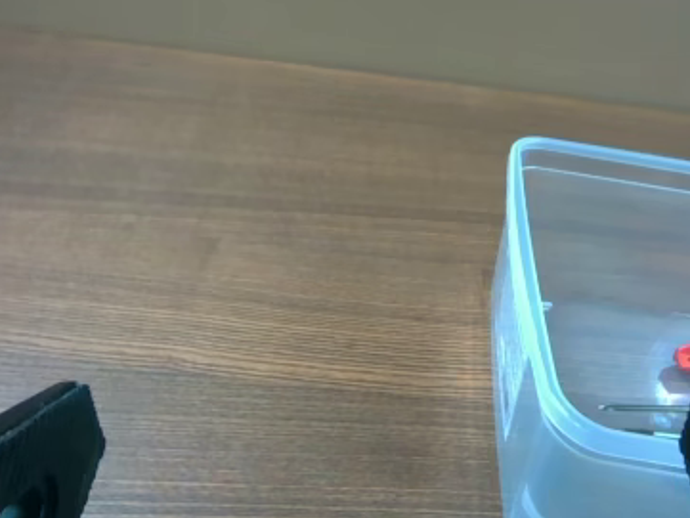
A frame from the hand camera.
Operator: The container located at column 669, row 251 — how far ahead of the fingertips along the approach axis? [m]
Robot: 0.227m
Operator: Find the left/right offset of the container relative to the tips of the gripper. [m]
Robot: Right by 0.153m
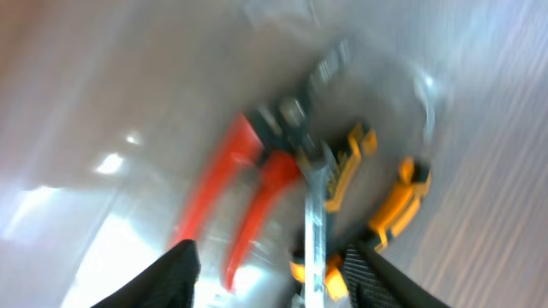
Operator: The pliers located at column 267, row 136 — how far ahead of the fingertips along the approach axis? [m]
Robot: 0.080m
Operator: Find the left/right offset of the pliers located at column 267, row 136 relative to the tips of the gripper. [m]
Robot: Left by 0.003m
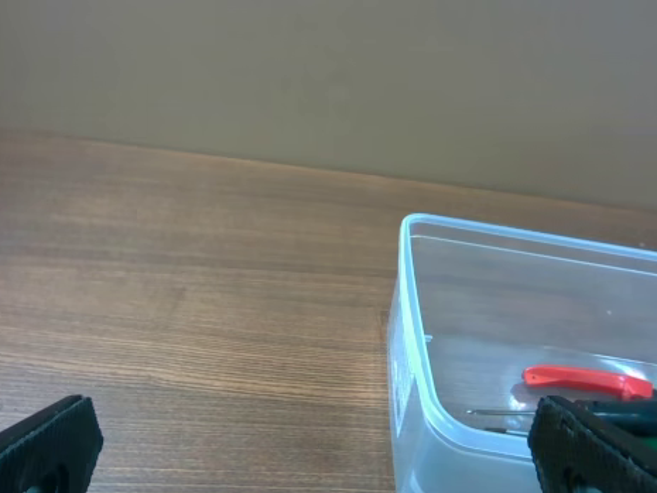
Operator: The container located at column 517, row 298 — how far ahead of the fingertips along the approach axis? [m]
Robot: 0.228m
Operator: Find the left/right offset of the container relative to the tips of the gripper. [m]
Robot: Right by 0.151m
